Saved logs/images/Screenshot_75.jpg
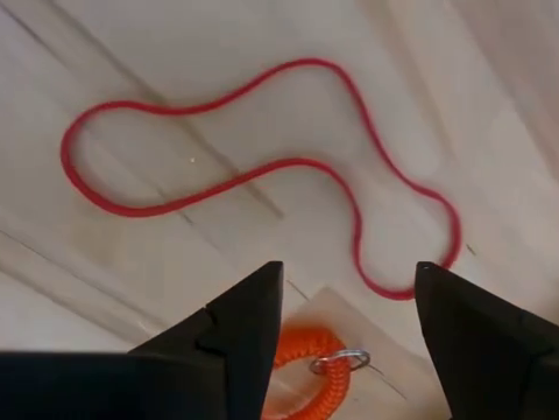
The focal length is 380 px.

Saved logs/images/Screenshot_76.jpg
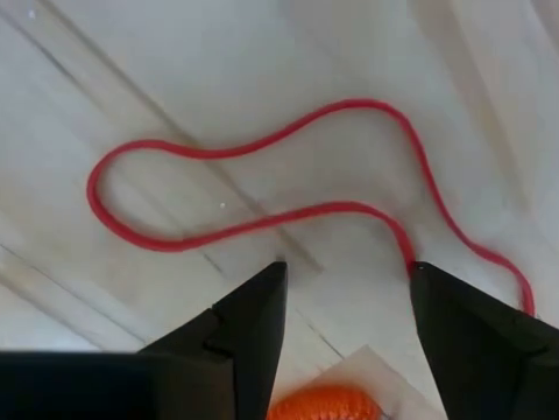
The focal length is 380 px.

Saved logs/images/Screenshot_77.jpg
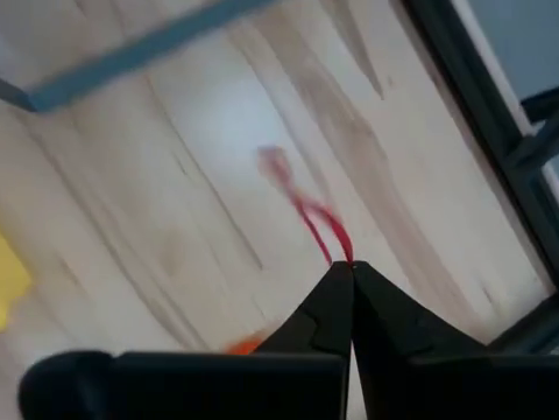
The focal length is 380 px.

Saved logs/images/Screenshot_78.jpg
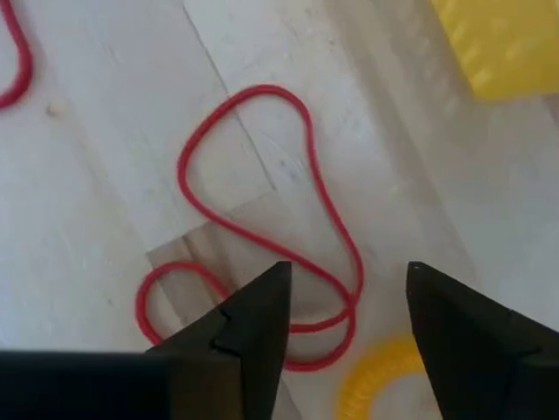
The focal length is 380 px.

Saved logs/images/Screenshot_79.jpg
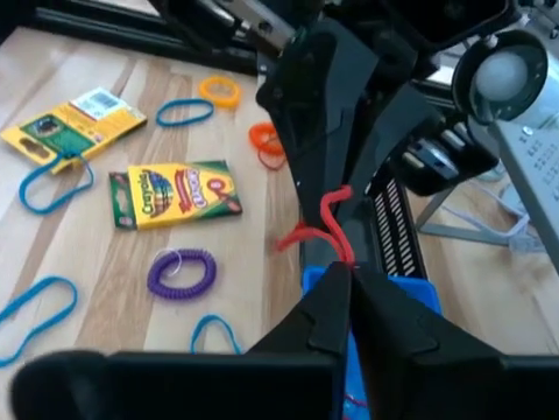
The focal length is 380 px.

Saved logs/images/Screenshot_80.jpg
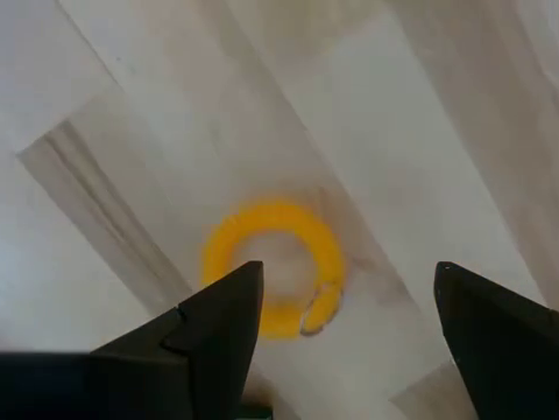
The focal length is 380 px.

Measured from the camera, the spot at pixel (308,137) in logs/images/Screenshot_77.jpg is 250mm away.
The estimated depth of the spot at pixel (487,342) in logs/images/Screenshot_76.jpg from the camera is 63mm.
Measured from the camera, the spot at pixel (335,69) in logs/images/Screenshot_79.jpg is 152mm away.
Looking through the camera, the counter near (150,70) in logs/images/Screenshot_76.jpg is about 90mm away.
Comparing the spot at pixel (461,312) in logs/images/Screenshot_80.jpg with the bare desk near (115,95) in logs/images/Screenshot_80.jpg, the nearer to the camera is the spot at pixel (461,312) in logs/images/Screenshot_80.jpg.
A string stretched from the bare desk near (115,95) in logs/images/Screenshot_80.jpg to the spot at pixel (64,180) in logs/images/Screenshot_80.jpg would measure 35mm.
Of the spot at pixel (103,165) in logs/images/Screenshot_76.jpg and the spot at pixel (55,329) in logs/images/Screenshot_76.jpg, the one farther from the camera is the spot at pixel (55,329) in logs/images/Screenshot_76.jpg.
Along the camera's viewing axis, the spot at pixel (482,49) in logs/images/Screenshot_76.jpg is 83mm out.
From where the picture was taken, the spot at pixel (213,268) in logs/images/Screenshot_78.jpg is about 115mm away.
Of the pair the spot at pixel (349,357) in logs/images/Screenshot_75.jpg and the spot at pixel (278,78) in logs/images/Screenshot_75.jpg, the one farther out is the spot at pixel (349,357) in logs/images/Screenshot_75.jpg.
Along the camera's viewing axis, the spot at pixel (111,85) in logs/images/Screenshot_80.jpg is 128mm out.
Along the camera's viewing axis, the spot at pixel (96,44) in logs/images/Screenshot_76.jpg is 88mm out.
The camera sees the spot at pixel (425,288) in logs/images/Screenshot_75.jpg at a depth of 94mm.
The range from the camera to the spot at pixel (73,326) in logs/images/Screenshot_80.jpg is 149mm.
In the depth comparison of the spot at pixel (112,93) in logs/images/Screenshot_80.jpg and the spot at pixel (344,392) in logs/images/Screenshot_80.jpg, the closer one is the spot at pixel (112,93) in logs/images/Screenshot_80.jpg.
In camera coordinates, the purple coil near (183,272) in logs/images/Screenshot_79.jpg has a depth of 335mm.
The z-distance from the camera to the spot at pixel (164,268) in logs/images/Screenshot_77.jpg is 242mm.
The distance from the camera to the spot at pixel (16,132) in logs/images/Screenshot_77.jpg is 232mm.
